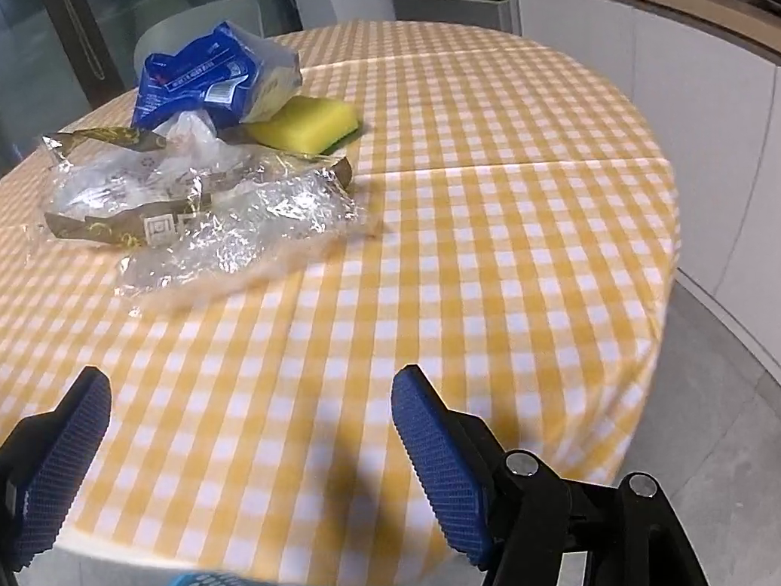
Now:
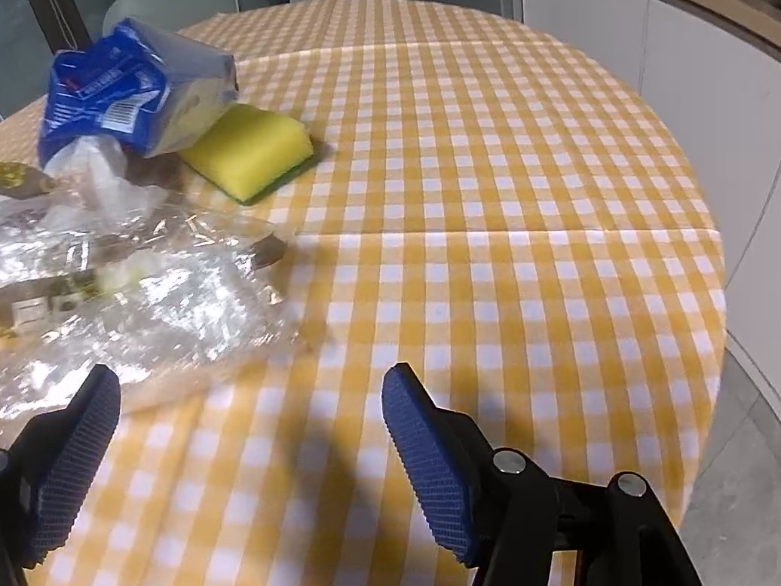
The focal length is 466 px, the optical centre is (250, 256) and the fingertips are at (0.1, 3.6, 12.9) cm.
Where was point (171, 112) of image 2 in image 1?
[259, 90]
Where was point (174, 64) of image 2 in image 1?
[261, 54]
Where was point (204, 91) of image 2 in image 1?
[281, 77]
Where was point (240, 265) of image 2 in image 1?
[327, 176]
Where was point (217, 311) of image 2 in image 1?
[312, 202]
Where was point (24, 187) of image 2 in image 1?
[141, 144]
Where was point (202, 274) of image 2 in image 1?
[297, 184]
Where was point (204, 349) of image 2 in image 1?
[305, 227]
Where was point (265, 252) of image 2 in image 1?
[340, 174]
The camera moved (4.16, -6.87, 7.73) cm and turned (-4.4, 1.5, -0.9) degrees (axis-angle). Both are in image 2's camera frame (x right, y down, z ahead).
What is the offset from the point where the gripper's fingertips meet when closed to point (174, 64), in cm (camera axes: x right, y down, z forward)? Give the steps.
In image 1: (261, 54)
Lens distortion: too large to triangulate
Depth by eye ≈ 22.4 cm
Right of the camera ≈ -3.9 cm
Down from the camera ≈ -9.9 cm
Offset = (right, down, depth) - fingertips = (-3.9, -9.9, 22.4) - (0.1, 3.6, 12.9) = (-4.0, -13.5, 9.5) cm
Is that point where the fingertips would close? no
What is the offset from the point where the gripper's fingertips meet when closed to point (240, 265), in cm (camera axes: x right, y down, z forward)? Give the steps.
In image 1: (327, 176)
Lens distortion: small
With the camera's turn undone = (327, 176) rotated by (4.4, -1.5, 0.9) degrees = (317, 140)
Disparity in y = 140 - 265 = -125 px
Pixels from centre = 140 - 256 = -116 px
Depth = (focal length × move down - pixels from centre × move ahead) / disparity = (466 × (-6.87) - (-116) × 7.73) / (-125) = (-3201.42 - (-896.68)) / (-125) = -2304.74 / (-125) = 18.4 cm
Right of the camera = (x - centre x) × depth / focal length = (240 - 250) × 18.4 / 466 = -0.4 cm
Down from the camera = (y - centre y) × depth / focal length = (265 - 256) × 18.4 / 466 = 0.4 cm
Offset = (right, down, depth) - fingertips = (-0.4, 0.4, 18.4) - (0.1, 3.6, 12.9) = (-0.5, -3.2, 5.5) cm
Is that point where the fingertips would close? no
